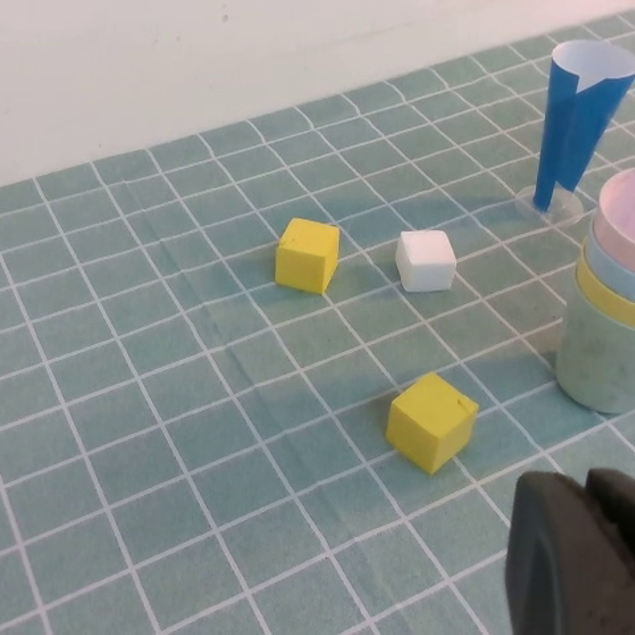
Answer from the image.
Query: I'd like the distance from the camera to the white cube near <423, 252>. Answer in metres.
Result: 0.553
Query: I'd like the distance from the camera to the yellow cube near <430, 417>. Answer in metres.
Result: 0.447
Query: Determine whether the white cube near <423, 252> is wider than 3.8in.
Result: No.
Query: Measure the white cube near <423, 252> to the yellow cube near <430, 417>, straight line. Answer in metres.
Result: 0.148
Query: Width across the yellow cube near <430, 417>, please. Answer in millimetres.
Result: 50
